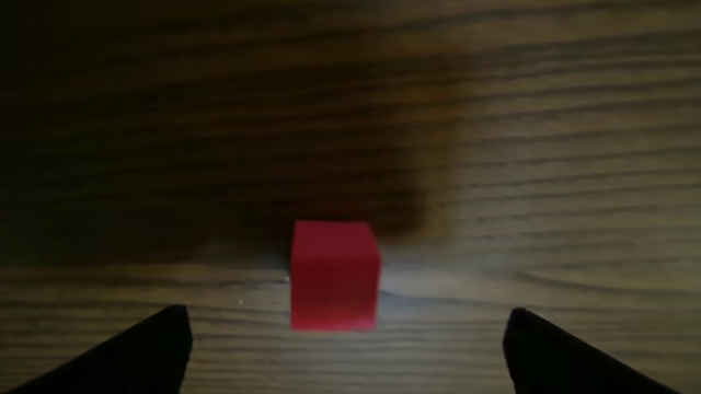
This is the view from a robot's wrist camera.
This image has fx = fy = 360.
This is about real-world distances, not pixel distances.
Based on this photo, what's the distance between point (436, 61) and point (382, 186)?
1.7 inches.
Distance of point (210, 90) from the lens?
4.2 inches.
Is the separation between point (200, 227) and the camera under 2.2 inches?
Nope.
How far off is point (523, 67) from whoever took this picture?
4.4 inches.
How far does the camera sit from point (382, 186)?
4.7 inches.
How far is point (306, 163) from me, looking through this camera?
4.6 inches.
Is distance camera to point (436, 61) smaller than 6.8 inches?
Yep.
